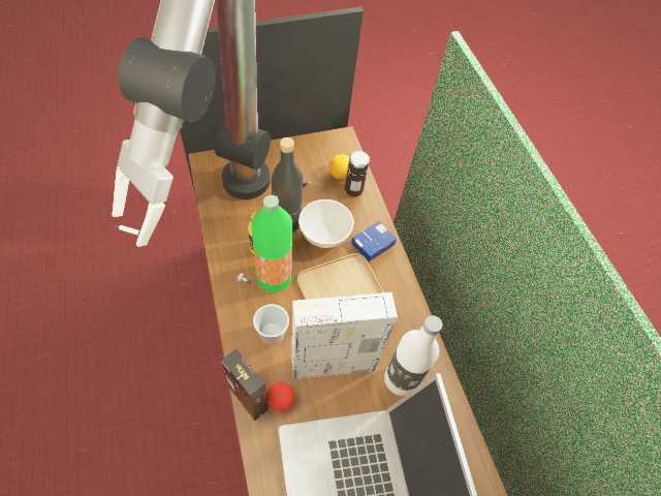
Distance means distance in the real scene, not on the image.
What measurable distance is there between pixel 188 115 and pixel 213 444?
1.235 metres

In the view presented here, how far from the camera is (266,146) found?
134.4cm

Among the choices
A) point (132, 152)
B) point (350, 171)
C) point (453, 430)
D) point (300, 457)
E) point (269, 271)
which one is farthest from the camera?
point (350, 171)

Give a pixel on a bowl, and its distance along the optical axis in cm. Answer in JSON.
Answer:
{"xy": [325, 223], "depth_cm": 139.1}

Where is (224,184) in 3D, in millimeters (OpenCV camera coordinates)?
(-291, -175, 1407)

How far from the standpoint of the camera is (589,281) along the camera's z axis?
1095mm

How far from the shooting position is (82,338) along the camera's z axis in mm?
1822

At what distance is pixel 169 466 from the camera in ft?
5.319

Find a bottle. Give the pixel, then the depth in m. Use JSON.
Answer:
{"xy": [413, 358], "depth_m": 0.998}

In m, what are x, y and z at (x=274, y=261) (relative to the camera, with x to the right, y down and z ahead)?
(-0.126, 0.031, 1.151)

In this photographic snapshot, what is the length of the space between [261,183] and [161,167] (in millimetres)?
560

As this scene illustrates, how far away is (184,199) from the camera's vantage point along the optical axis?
2.187 m

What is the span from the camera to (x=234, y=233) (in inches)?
53.51

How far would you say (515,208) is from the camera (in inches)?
50.92

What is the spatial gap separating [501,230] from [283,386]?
27.35 inches

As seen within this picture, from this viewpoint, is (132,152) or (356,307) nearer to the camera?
(132,152)

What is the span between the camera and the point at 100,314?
1.877 m

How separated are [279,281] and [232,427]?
726 mm

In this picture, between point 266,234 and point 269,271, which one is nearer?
point 266,234

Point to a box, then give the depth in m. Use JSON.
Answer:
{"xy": [246, 384], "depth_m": 0.961}
